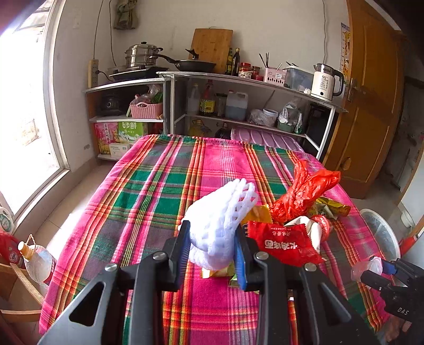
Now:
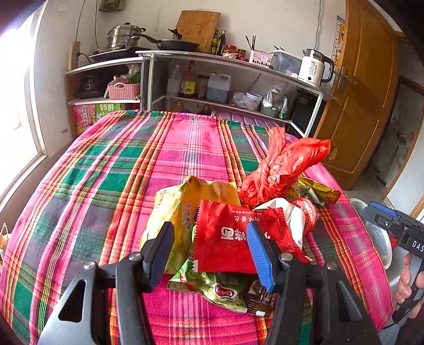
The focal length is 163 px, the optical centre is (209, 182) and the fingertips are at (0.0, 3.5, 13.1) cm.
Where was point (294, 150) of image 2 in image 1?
[314, 180]
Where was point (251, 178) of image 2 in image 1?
[281, 201]
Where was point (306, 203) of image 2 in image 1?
[322, 219]
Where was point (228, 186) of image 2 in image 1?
[263, 208]
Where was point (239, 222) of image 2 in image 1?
[276, 236]
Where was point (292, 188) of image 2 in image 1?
[311, 207]
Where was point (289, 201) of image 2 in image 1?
[309, 217]
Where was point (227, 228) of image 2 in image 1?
[268, 240]
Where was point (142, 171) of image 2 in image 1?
[190, 196]
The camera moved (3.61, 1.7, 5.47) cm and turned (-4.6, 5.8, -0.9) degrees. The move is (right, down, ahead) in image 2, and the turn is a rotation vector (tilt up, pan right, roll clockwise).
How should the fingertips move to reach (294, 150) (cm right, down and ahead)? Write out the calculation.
Same point in image 1: (314, 180)
Lens distortion: too large to triangulate
Depth ≈ 15.1 cm
Right of the camera ≈ 8.8 cm
Down from the camera ≈ -3.4 cm
From the fingertips = (right, down, depth) − fingertips = (8.8, -3.4, 15.1) − (0.0, 3.5, 13.1) = (8.8, -6.9, 2.0) cm
Is that point where the fingertips would close? no
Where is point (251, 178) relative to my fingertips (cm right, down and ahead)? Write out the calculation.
Same point in image 1: (281, 201)
Lens distortion: too large to triangulate
Depth ≈ 19.5 cm
Right of the camera = (x − centre x) × depth ÷ focal length = (251 − 209) × 19.5 ÷ 163 = 5.0 cm
Down from the camera = (y − centre y) × depth ÷ focal length = (178 − 182) × 19.5 ÷ 163 = -0.5 cm
From the fingertips = (right, down, depth) − fingertips = (5.0, -0.5, 19.5) − (0.0, 3.5, 13.1) = (5.0, -4.0, 6.4) cm
Is that point where the fingertips would close? no
